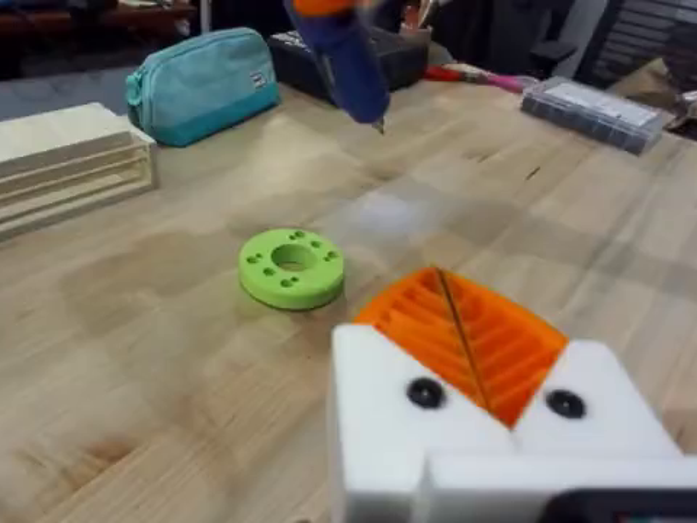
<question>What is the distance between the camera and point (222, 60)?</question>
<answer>Point (222, 60) sits about 63.2 cm away.</answer>
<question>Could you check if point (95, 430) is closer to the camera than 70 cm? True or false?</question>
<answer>true</answer>
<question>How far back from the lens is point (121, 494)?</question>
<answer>I'd estimate 27.6 cm.</answer>
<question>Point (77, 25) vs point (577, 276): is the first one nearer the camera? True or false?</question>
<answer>false</answer>
